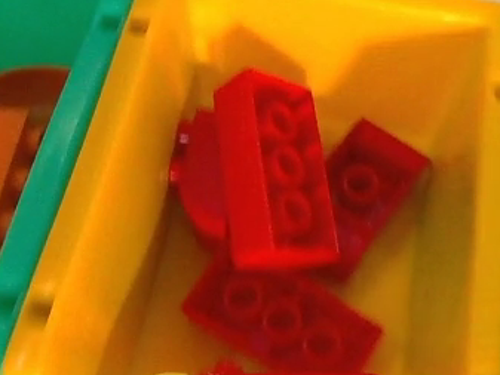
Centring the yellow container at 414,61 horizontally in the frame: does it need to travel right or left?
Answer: left
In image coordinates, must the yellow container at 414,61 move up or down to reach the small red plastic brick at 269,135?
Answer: down
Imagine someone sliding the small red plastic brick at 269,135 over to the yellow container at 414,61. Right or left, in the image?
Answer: right
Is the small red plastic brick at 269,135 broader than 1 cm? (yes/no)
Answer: yes
